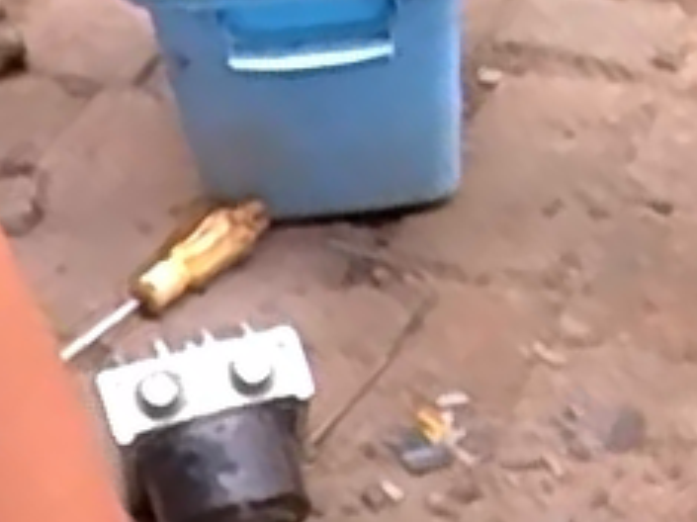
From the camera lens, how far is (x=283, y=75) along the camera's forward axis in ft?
3.037

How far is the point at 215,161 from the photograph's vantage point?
964 millimetres

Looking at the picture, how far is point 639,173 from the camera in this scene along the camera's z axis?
100.8 centimetres

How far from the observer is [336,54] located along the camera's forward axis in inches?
36.35

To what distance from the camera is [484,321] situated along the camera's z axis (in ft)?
2.914

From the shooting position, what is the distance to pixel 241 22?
92.5 cm

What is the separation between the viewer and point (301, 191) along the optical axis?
96.6cm

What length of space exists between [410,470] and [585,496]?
0.086 meters

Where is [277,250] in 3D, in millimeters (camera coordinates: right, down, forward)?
(-39, -5, 967)

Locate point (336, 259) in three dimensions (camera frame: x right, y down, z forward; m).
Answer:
(-0.006, -0.001, 0.963)

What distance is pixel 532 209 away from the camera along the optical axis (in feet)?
3.241

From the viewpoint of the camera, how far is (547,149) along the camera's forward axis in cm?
104.9

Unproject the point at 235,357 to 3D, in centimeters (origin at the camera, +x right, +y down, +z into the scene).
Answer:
(-4.8, 4.2, 73.9)
